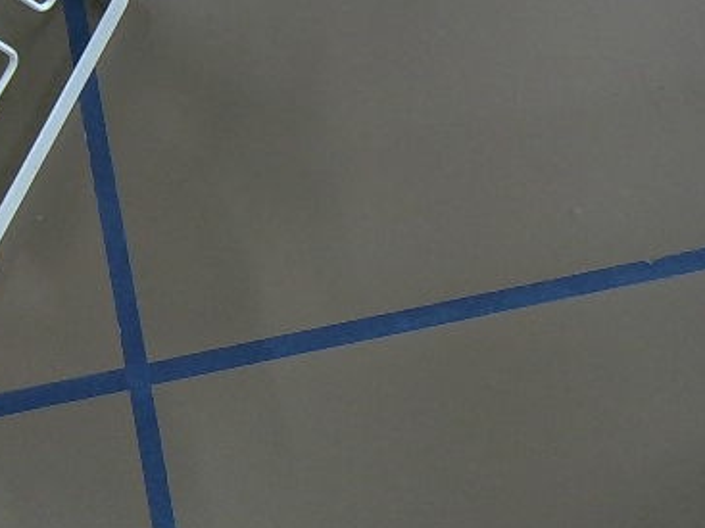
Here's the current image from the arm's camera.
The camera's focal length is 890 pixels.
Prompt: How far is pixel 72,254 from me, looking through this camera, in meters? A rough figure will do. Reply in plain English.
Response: The camera is separated from pixel 72,254 by 0.41 m.

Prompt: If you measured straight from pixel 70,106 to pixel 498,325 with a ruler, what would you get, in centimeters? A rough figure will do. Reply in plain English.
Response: Taking depth into account, pixel 70,106 and pixel 498,325 are 22 cm apart.

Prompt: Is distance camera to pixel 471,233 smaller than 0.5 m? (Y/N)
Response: Y

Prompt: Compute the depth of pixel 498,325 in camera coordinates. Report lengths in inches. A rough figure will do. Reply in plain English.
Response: Pixel 498,325 has a depth from the camera of 16 in.

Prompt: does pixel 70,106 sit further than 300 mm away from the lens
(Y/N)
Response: Y

